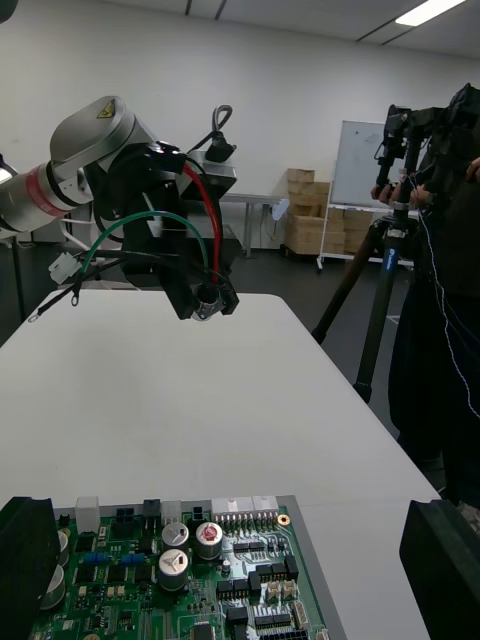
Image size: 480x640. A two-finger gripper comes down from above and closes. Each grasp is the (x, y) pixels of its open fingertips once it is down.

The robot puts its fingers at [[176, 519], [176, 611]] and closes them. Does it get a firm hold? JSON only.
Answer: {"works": true}

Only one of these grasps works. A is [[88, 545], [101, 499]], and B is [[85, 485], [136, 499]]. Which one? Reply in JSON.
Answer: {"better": "A", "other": "misses"}

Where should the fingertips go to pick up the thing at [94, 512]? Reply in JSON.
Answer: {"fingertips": [[77, 544], [109, 504]]}

